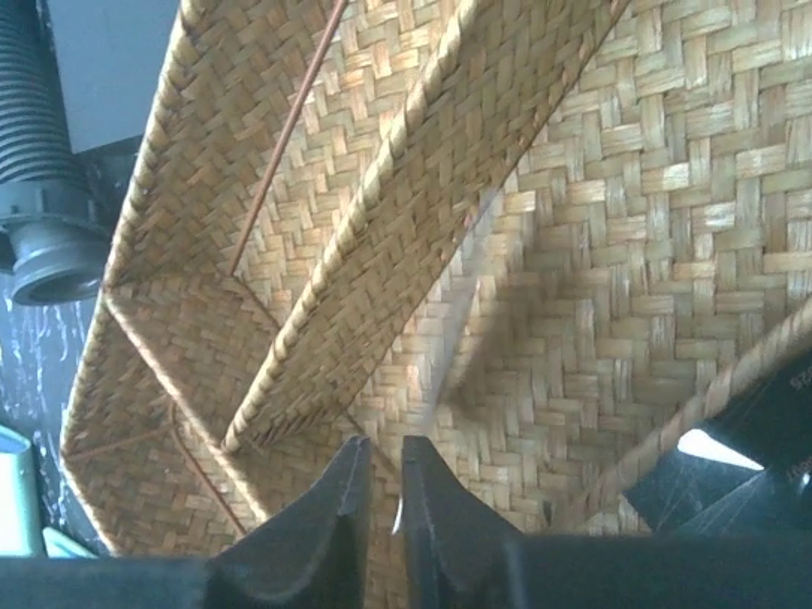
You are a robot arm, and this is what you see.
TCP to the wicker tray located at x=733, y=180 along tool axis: 5.2 centimetres.
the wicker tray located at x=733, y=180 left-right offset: 8.4 centimetres to the right.
